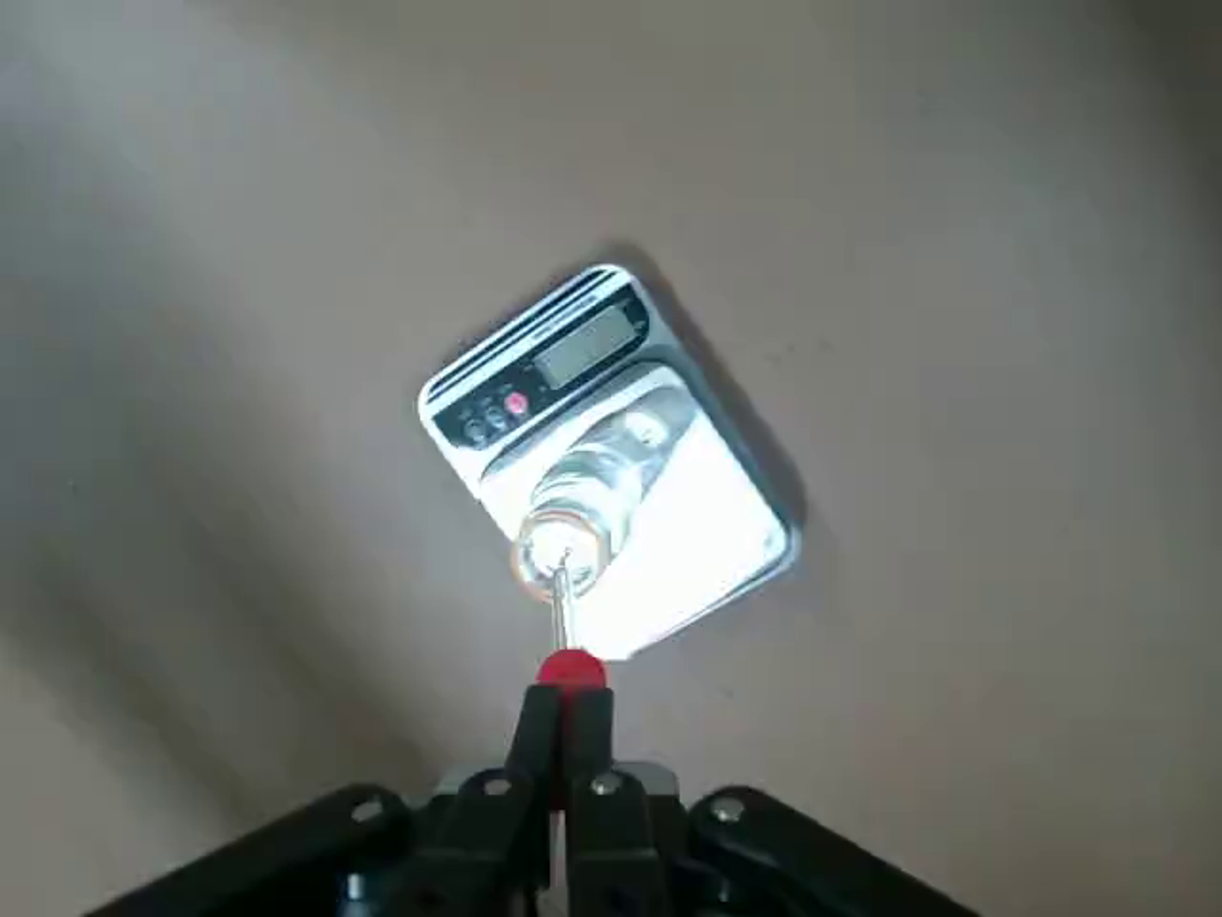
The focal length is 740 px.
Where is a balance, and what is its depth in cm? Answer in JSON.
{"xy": [579, 421], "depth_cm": 41.7}
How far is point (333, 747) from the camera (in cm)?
51.7
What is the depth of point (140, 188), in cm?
43.1
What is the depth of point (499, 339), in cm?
42.0
